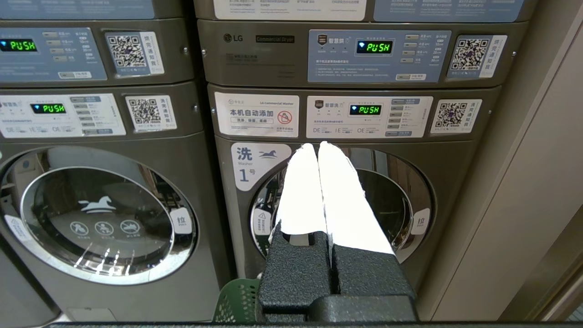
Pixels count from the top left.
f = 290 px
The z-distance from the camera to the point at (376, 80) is 62.4 cm.
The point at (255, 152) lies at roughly 73.4 cm from the camera.
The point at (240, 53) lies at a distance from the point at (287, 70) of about 10.1 cm.
